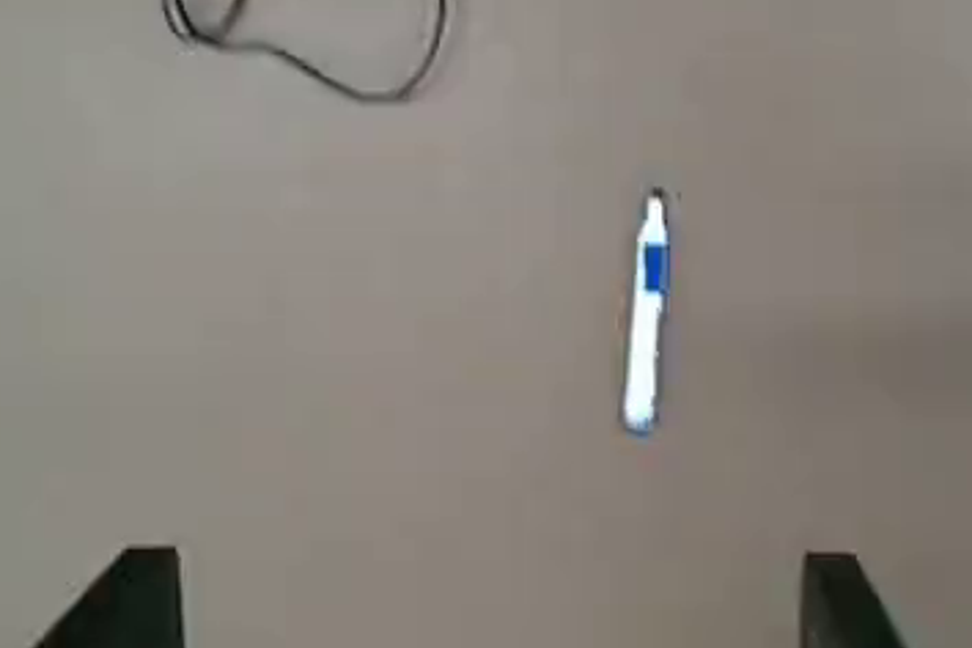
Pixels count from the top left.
Before grasping the marker, should you move the gripper right?

Yes

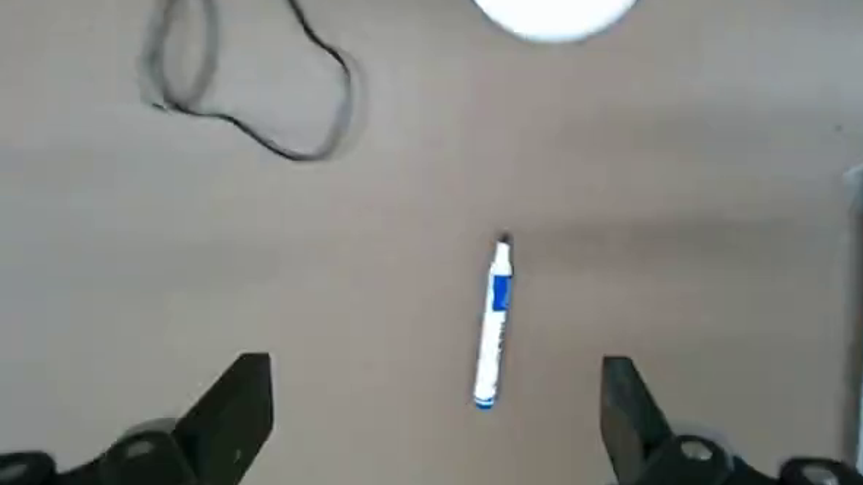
Before grasping the marker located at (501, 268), should you move the gripper right?

Yes

